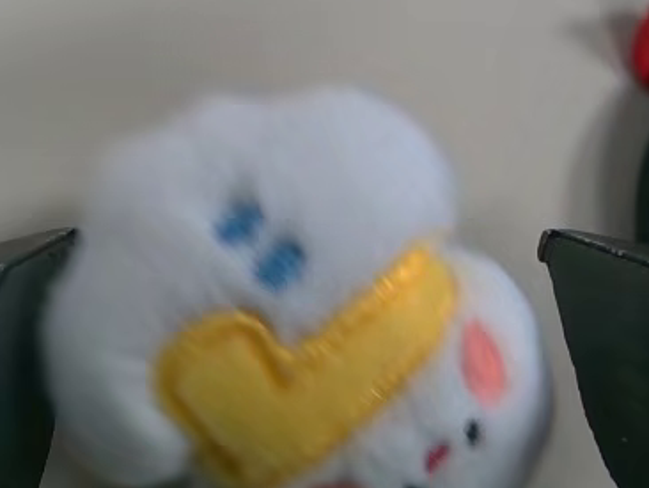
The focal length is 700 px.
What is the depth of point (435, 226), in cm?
8.7
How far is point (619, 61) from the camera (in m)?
0.143
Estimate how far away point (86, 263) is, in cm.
8.0
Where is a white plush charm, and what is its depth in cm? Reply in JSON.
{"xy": [297, 299], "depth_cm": 7.8}
